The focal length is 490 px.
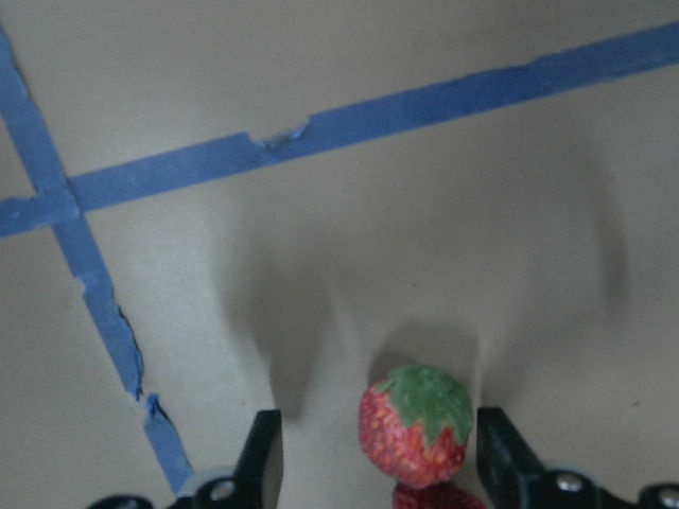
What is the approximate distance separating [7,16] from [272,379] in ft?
0.383

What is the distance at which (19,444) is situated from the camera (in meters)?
0.156

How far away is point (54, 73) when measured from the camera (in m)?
0.121

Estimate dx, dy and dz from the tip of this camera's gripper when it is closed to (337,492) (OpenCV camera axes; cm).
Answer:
(-1.3, 2.2, 0.6)

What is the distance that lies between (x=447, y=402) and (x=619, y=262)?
6.5 cm

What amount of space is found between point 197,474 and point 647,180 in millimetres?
160

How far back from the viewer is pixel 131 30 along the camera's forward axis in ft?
0.388

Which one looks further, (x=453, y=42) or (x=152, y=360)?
(x=152, y=360)

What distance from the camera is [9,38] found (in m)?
0.118

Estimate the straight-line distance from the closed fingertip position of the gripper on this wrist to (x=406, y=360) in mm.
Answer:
29

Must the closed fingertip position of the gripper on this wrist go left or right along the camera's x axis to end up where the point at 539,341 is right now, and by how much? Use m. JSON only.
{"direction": "right", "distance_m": 0.048}

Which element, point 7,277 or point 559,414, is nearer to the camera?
point 7,277

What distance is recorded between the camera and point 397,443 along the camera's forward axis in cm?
13.1

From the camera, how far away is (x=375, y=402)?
13.7cm

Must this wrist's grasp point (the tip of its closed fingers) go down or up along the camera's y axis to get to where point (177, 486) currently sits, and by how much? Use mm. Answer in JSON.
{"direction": "down", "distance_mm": 18}

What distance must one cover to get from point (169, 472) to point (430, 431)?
0.293 ft

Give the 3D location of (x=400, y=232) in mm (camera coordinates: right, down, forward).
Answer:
(17, -7, 137)

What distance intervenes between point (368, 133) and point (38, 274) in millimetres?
99

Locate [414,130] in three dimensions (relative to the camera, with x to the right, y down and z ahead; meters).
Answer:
(0.019, -0.033, 0.128)

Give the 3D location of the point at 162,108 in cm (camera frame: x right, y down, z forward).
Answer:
(-4.5, -3.7, 12.4)

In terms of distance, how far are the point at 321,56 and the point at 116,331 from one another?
9.6 cm

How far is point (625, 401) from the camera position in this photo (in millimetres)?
158

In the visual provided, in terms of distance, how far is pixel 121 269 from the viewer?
138 millimetres

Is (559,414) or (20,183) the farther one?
(559,414)

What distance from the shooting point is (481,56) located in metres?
0.123
